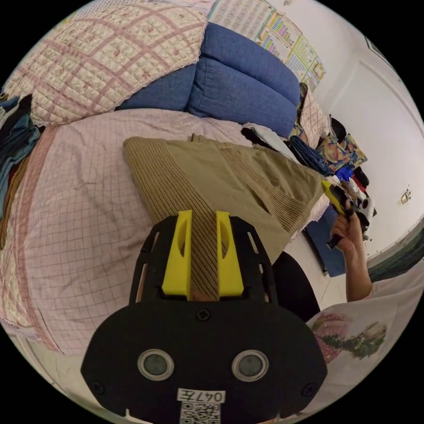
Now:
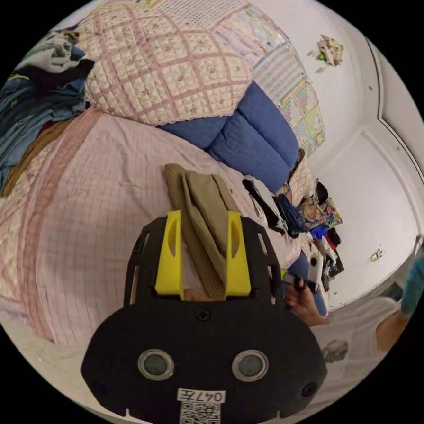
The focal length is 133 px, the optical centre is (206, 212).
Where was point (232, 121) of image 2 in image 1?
[203, 69]
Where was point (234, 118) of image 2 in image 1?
[203, 65]
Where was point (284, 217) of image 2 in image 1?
[303, 162]
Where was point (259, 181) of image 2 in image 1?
[262, 126]
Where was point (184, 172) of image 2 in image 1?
[142, 143]
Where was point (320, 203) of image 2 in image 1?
[340, 141]
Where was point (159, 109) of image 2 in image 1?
[108, 91]
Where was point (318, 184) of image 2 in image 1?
[332, 120]
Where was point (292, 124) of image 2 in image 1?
[282, 59]
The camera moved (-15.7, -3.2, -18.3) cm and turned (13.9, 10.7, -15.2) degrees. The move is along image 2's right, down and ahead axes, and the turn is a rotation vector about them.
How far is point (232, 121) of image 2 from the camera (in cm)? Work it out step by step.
Same point in image 1: (203, 69)
Lens distortion: too large to triangulate
Depth by eye ≈ 109.2 cm
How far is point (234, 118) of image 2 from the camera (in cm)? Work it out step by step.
Same point in image 1: (203, 65)
Lens distortion: too large to triangulate
Depth by eye ≈ 107.8 cm
